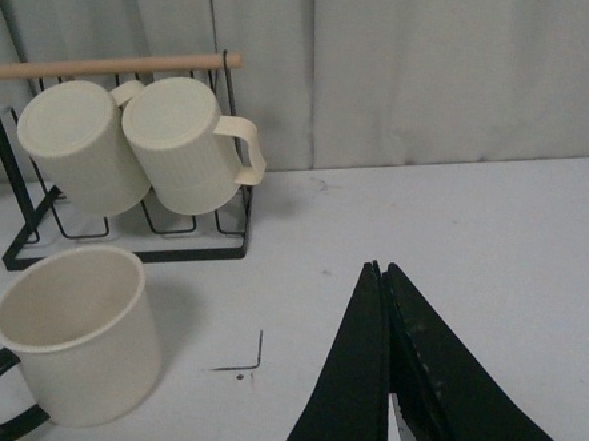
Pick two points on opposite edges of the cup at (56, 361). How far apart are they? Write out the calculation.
Real size ≈ 11.0 cm
Opposite edges: (37, 262), (70, 427)
Size in pixels = √((70 − 37)² + (427 − 262)²) = 168 px
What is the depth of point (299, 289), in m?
0.462
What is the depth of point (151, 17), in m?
0.491
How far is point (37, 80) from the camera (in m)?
0.513
